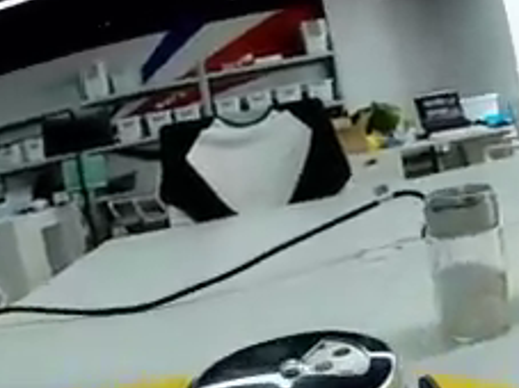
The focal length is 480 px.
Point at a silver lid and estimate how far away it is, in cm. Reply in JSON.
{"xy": [467, 208], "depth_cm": 25.7}
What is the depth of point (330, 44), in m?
5.11
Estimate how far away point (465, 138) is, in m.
3.11
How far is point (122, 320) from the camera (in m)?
0.42
